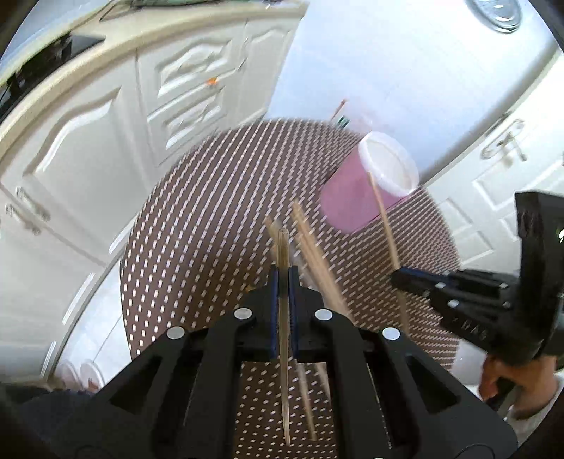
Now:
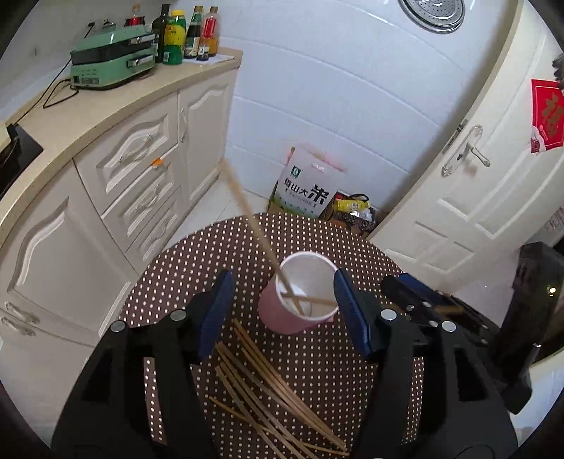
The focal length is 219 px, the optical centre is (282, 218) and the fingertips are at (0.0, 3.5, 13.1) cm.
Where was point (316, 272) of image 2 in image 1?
[391, 168]
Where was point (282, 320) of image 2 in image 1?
[347, 197]
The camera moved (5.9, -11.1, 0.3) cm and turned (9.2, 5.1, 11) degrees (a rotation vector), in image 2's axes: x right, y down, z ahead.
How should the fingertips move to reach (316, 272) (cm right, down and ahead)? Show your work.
Same point in image 1: (391, 168)
Lens distortion: too large to triangulate
Depth ≈ 25.2 cm
Right of the camera ≈ 4.0 cm
Down from the camera ≈ 6.4 cm
Offset = (right, down, depth) - fingertips = (4.0, 6.4, 25.2) - (0.0, 3.5, 13.1) = (4.0, 2.9, 12.1) cm
Between the fingers? no
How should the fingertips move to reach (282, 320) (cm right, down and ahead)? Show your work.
Same point in image 1: (347, 197)
Lens distortion: too large to triangulate
Depth ≈ 22.8 cm
Right of the camera ≈ 0.0 cm
Down from the camera ≈ 11.5 cm
Offset = (right, down, depth) - fingertips = (0.0, 11.5, 22.8) - (0.0, 3.5, 13.1) = (0.0, 8.0, 9.7) cm
Between the fingers? no
